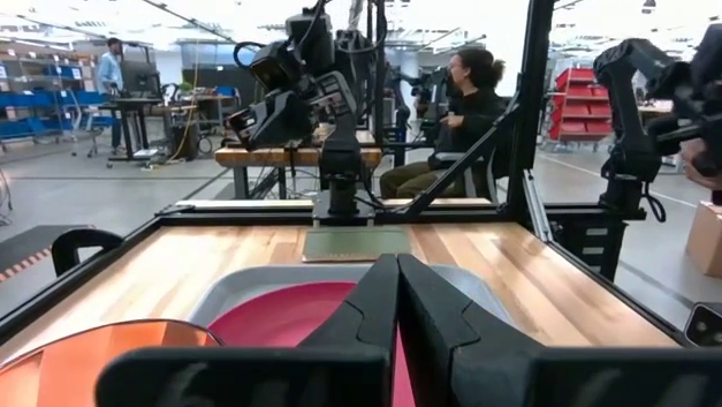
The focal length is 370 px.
Operator: What's the length of the vector from pixel <669, 370> to pixel <677, 313>? Use metres. Roughly is fine. Format: JSON
Robot: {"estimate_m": 2.4}
Operator: What's the length of the vector from pixel <83, 117> to pixel <686, 233>? Use metres. Roughly is fine. Format: JSON
Robot: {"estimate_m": 7.2}
Operator: What's the length of the vector from pixel <476, 251> to pixel <204, 62>? Use metres. Roughly is fine. Format: JSON
Robot: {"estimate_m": 5.5}
Operator: Let me know the depth of pixel <677, 313>. Use metres. Roughly is fine. Format: JSON
Robot: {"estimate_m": 1.8}
Operator: Going by depth from the camera, is pixel <204, 62> the nearer one relative to pixel <476, 251>? Format: JSON
Robot: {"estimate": false}
Operator: Range to pixel <83, 117>? Use metres. Roughly is fine. Format: JSON
Robot: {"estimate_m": 5.4}
Operator: If I'm looking through this camera, how far away is pixel <212, 54>? Use metres. Roughly is fine. Format: JSON
Robot: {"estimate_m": 5.1}
